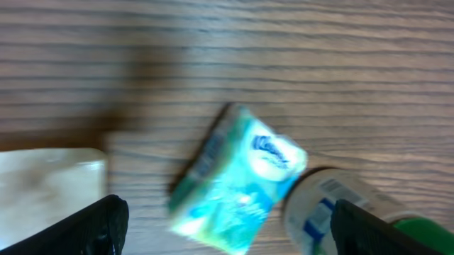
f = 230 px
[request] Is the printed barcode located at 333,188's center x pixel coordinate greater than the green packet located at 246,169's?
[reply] yes
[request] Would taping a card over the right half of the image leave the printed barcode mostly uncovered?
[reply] no
